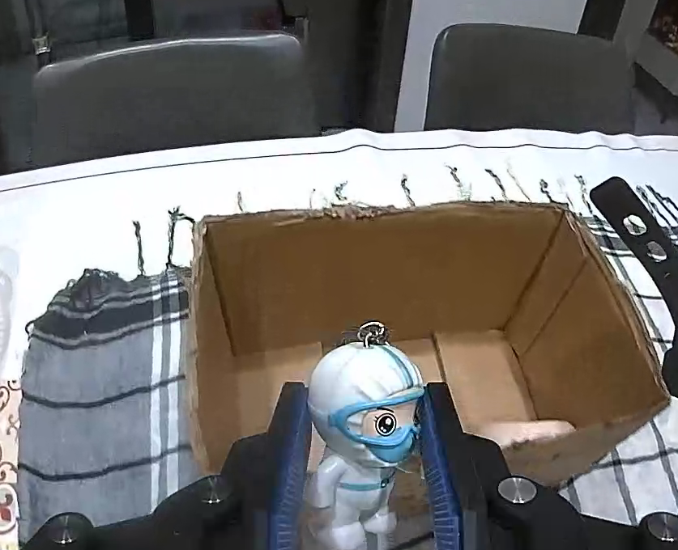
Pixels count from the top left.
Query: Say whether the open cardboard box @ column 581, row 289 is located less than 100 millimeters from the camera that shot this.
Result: no
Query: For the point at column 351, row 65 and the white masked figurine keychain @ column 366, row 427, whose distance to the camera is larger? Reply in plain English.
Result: I think the point at column 351, row 65.
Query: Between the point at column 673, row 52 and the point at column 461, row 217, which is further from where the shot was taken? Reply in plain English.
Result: The point at column 673, row 52, I'd say.
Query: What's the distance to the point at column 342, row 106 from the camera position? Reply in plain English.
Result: Roughly 1734 millimeters.
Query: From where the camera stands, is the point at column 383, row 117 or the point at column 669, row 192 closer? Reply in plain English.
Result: The point at column 669, row 192, by the look of it.
